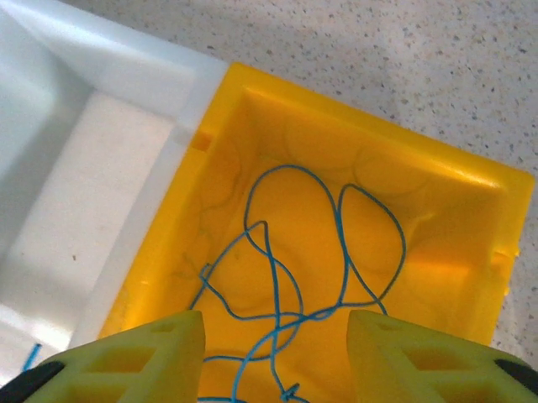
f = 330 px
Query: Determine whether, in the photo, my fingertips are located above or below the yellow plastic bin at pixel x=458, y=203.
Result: below
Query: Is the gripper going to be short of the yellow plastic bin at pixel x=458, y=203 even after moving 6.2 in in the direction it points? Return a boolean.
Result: false
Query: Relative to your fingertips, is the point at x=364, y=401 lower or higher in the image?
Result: lower
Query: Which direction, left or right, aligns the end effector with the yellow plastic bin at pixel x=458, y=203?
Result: right
